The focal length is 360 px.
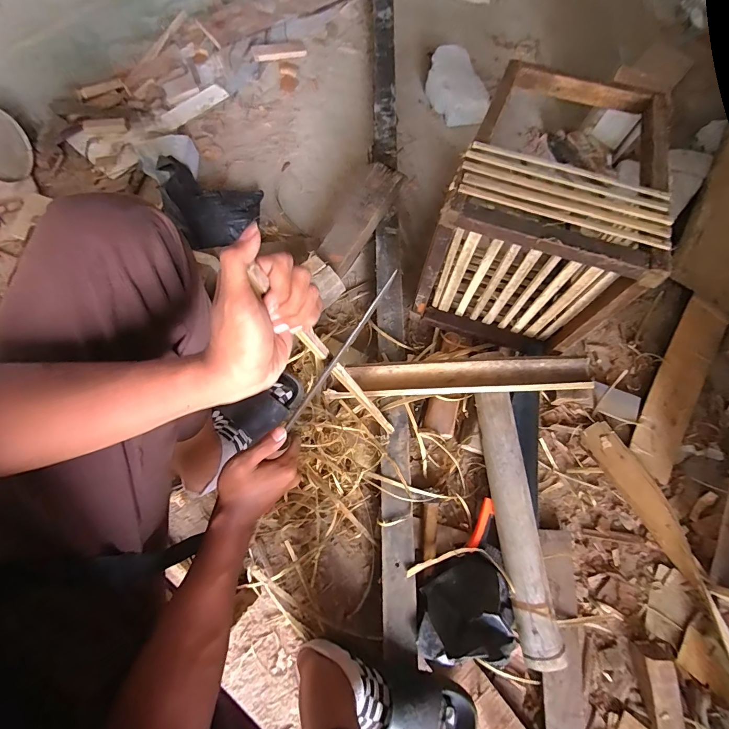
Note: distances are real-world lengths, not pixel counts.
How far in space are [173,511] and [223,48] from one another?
3.780ft

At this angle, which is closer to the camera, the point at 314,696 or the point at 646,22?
the point at 314,696

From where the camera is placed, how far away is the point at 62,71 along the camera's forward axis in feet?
3.011

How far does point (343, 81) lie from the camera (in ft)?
3.295

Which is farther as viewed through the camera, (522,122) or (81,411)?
(522,122)

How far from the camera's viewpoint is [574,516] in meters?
0.698

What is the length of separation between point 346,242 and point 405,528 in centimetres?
56.3

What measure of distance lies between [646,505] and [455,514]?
1.192 ft

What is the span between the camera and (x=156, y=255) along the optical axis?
0.338 m

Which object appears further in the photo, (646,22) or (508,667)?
(646,22)

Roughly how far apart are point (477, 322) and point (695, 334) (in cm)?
48.1

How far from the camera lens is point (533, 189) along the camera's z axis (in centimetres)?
50.8

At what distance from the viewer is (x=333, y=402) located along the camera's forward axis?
713mm

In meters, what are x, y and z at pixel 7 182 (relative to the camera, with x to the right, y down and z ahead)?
(-0.826, -0.421, 0.842)

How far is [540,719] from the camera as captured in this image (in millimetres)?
595

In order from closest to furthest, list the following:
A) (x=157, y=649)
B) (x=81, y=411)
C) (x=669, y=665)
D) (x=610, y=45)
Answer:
(x=81, y=411) → (x=157, y=649) → (x=669, y=665) → (x=610, y=45)

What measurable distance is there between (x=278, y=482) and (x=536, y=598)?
1.565 ft

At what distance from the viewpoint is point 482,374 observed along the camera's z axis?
0.686 m

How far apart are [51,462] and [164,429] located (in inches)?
5.01

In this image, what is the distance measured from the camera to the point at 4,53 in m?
0.852

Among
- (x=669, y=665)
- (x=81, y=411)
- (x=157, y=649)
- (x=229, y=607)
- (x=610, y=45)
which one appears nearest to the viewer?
(x=81, y=411)

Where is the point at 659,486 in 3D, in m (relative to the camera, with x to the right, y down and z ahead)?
(0.571, 0.235, 0.705)

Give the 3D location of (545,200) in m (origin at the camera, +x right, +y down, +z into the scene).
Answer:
(0.250, -0.227, 0.502)
